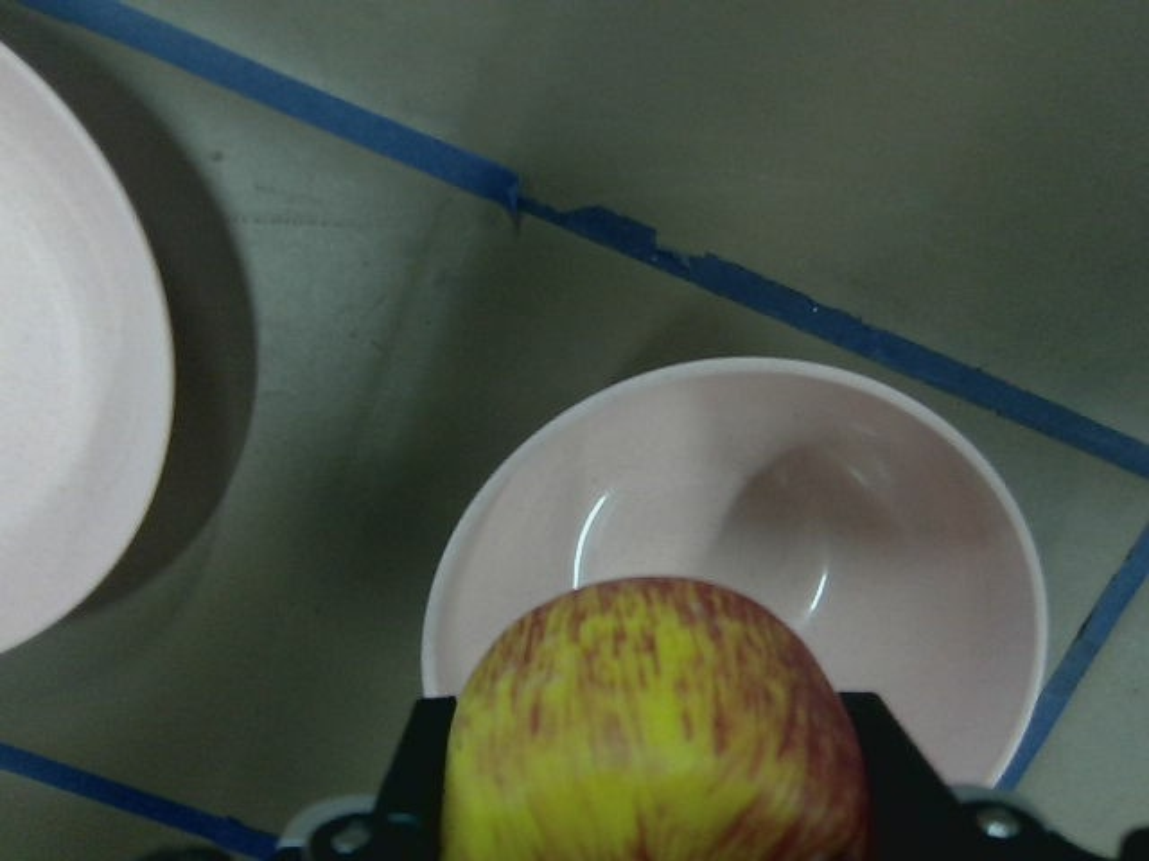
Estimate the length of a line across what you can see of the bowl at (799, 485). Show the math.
Physical size ≈ 13.8 cm
Edge pixels: (471, 504), (1043, 600)
Size in pixels = √((1043 − 471)² + (600 − 504)²) = 580 px
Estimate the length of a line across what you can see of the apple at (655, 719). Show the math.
Physical size ≈ 6.1 cm
Edge pixels: (455, 719), (848, 719)
Size in pixels = 848 − 455 = 393 px
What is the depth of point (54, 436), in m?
0.250
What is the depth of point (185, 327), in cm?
24.7
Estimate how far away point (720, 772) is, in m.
0.111
